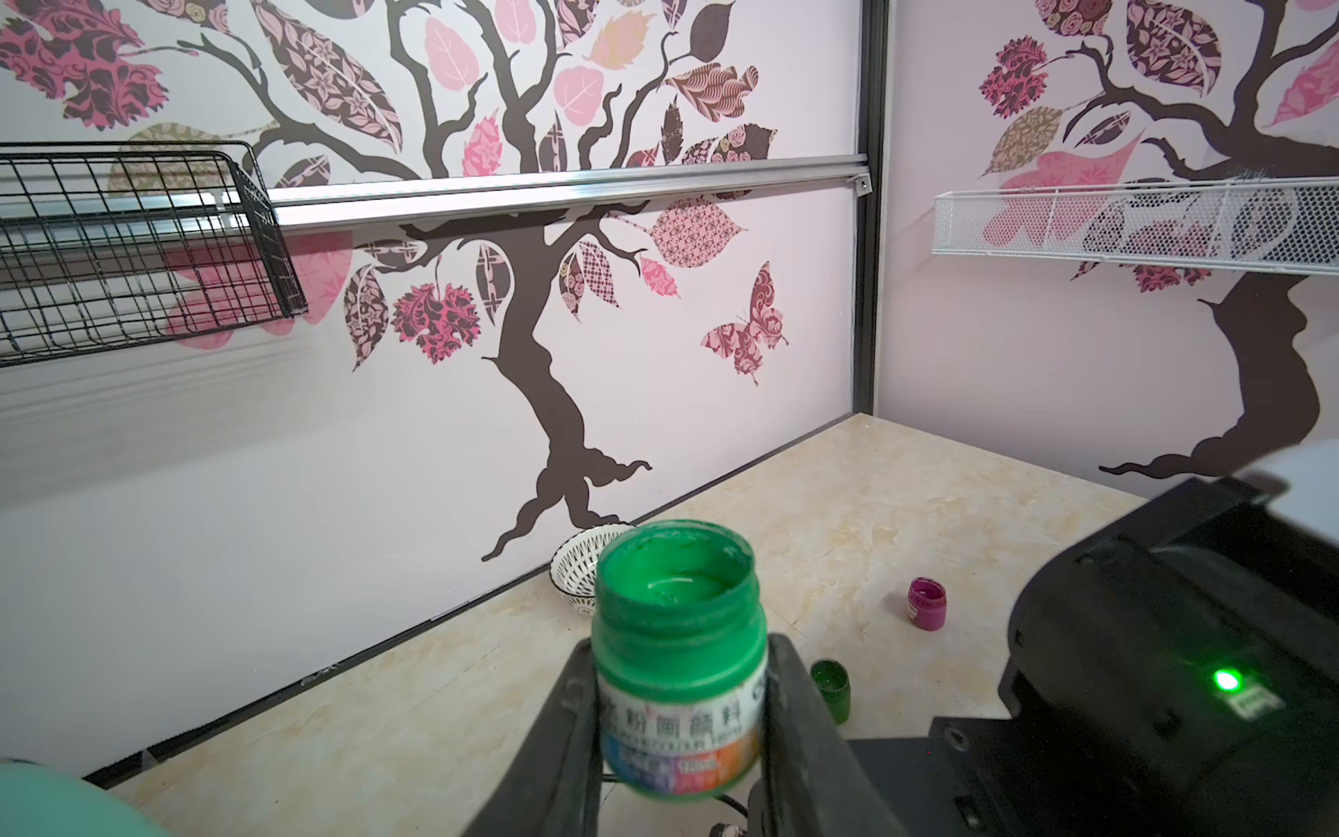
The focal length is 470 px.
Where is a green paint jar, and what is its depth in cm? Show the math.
Position in the image: (681, 623)
Edge pixels: (595, 660), (766, 660)
Size in the image = 766 − 595 = 171 px
Physical size ≈ 2.9 cm
Distance = focal length × physical size / size in the image = 470 × 2.9 / 171 = 8.0 cm
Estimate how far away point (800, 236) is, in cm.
79.0
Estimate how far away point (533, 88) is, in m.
0.51
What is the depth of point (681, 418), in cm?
72.3
